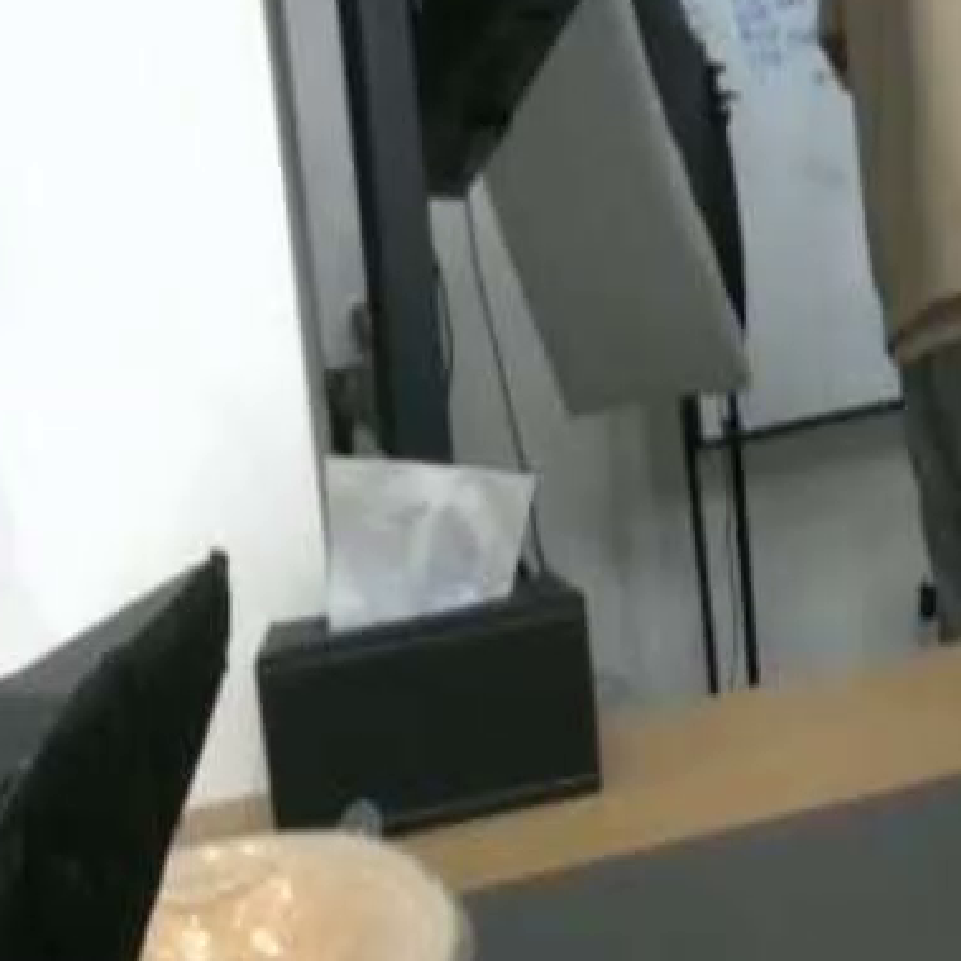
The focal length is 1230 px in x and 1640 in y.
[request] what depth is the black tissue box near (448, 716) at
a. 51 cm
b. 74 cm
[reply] b. 74 cm
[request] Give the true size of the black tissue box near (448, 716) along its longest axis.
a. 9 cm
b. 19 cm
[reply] b. 19 cm
